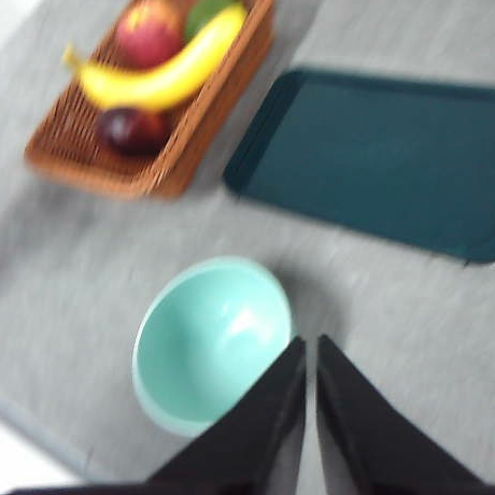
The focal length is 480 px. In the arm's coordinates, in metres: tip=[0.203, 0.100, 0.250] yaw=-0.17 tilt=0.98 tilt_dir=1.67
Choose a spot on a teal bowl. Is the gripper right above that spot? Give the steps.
Teal bowl: at (217, 325)
Where the gripper would land: (439, 464)
Offset right in the image ≈ -0.157 m
Offset up in the image ≈ 0.103 m
Image right, in the arm's axes = (cos(yaw), sin(yaw)) = (cos(-0.17), sin(-0.17)) = (0.986, -0.169)
Image up, in the arm's axes = (-sin(yaw), cos(yaw)) = (0.169, 0.986)
Move = offset right · image right + offset up · image up = -0.157 · (0.986, -0.169) + 0.103 · (0.169, 0.986) = (-0.137, 0.128) m
Target = tip + move = (0.203, 0.100) + (-0.137, 0.128) = (0.066, 0.228) m
Length of the move = √((-0.137)² + 0.128²) = 0.187 m
Lined up (within 0.02 m)? 0.187 ≥ 0.02, so no
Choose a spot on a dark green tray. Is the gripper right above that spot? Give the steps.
Dark green tray: at (425, 166)
Where the gripper would land: (439, 464)
Offset right in the image ≈ 0.020 m (measured parallel to the ground, though from here the point appears left of the landing spot)
Offset up in the image ≈ 0.224 m
Image right, in the arm's axes = (cos(yaw), sin(yaw)) = (cos(-0.17), sin(-0.17)) = (0.986, -0.169)
Image up, in the arm's axes = (-sin(yaw), cos(yaw)) = (0.169, 0.986)
Move = offset right · image right + offset up · image up = 0.020 · (0.986, -0.169) + 0.224 · (0.169, 0.986) = (0.058, 0.217) m
Target = tip + move = (0.203, 0.100) + (0.058, 0.217) = (0.261, 0.317) m
Length of the move = √(0.058² + 0.217²) = 0.225 m
Lined up (within 0.02 m)? 0.225 ≥ 0.02, so no
